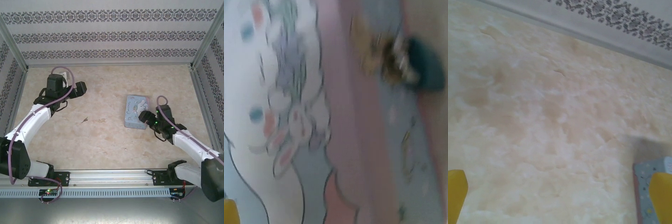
- Need depth of the gold latch near (383, 56) from the camera. No need to be exact.
- 11 cm.
- Need depth of the light-blue cartoon tin near (254, 97) from the camera. No need to be exact.
- 11 cm.
- Need depth of the surface at (255, 37) from the camera. No need to be exact.
- 11 cm.
- Need depth of the padlock near (426, 70) from the camera. No need to be exact.
- 12 cm.
- Need depth of the surface at (301, 26) from the camera. No need to be exact.
- 10 cm.
